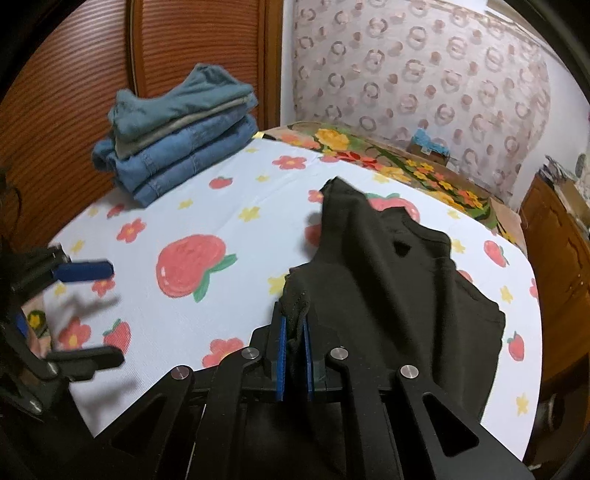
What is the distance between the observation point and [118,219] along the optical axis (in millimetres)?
239

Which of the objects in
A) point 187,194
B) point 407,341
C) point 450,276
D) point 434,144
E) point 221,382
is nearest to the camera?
point 221,382

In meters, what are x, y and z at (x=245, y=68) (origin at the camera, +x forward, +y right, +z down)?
(0.812, -0.230, -0.859)

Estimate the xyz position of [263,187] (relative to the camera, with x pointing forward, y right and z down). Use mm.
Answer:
(282, -40, -82)

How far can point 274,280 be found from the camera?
18.3 centimetres

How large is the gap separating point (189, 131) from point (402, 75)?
68.11 inches

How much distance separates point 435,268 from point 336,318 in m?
0.110

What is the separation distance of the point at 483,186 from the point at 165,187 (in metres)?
1.972

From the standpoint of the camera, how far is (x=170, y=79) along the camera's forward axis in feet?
1.822

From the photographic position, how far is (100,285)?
0.540 ft

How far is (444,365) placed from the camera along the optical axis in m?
0.117

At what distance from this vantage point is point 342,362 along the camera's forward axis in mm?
73

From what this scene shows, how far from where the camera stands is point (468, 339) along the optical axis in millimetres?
134

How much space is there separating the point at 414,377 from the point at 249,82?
1219 mm

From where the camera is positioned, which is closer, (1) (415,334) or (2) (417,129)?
(1) (415,334)

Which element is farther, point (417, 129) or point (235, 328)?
point (417, 129)

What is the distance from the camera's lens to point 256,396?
0.214 ft
